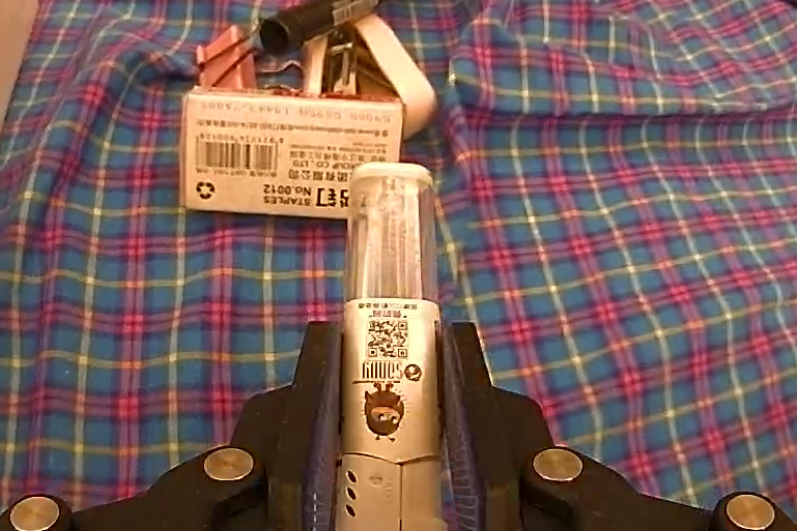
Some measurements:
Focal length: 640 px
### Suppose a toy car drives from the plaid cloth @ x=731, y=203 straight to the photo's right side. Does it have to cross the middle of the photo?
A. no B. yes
A.

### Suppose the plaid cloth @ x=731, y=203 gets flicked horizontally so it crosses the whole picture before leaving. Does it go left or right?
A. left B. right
A.

